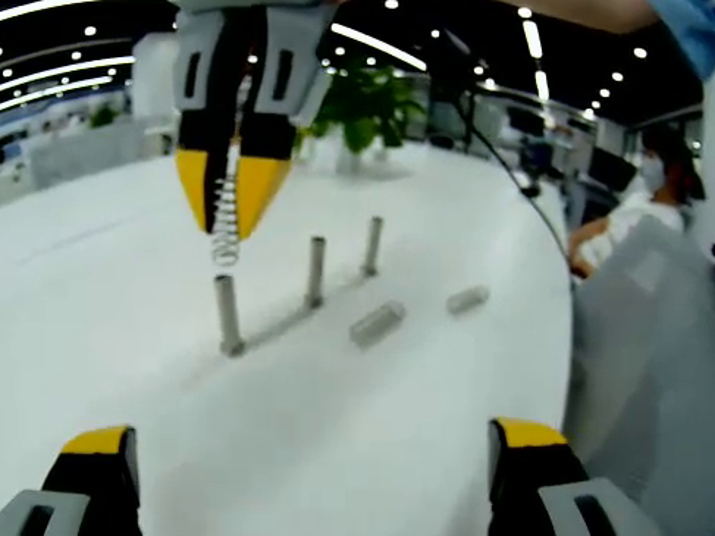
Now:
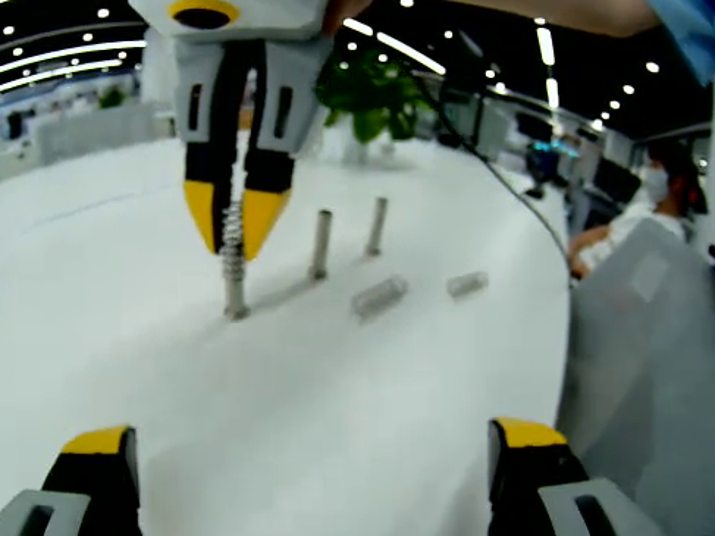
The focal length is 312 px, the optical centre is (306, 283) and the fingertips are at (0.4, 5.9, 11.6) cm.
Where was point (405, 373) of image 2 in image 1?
[406, 402]
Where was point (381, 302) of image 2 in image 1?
[380, 327]
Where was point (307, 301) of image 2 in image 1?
[304, 331]
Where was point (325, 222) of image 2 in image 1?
[318, 248]
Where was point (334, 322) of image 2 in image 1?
[331, 351]
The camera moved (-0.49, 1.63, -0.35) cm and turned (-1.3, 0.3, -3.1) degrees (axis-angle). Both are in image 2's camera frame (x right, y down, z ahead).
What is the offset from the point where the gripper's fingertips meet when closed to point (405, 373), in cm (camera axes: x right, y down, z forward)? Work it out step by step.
In image 1: (406, 402)
Lens distortion: too large to triangulate
Depth ≈ 18.1 cm
Right of the camera ≈ 6.1 cm
Down from the camera ≈ 5.6 cm
Offset = (right, down, depth) − fingertips = (6.1, 5.6, 18.1) − (0.4, 5.9, 11.6) = (5.7, -0.3, 6.5) cm
If I closed now, would that point be between the fingertips? no
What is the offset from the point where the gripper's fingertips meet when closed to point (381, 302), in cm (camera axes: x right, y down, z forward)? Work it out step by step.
In image 1: (380, 327)
Lens distortion: small
Corrected for the turn = (380, 327) rotated by (1.3, -0.3, 3.1) degrees = (376, 324)
Disparity in y = 324 − 302 = 22 px
Pixels from centre = 324 − 283 = 41 px
Depth = (focal length × move down − pixels from centre × move ahead) ÷ disparity = (312 × 1.63 − 41 × (-0.35)) ÷ 22 = (508.56 − (-14.35)) ÷ 22 = 522.91 ÷ 22 = 23.8 cm
Right of the camera = (x − centre x) × depth ÷ focal length = (381 − 306) × 23.8 ÷ 312 = 5.7 cm
Down from the camera = (y − centre y) × depth ÷ focal length = (302 − 283) × 23.8 ÷ 312 = 1.4 cm
Offset = (right, down, depth) − fingertips = (5.7, 1.4, 23.8) − (0.4, 5.9, 11.6) = (5.3, -4.5, 12.2) cm
If I closed now, would that point be between the fingertips? no
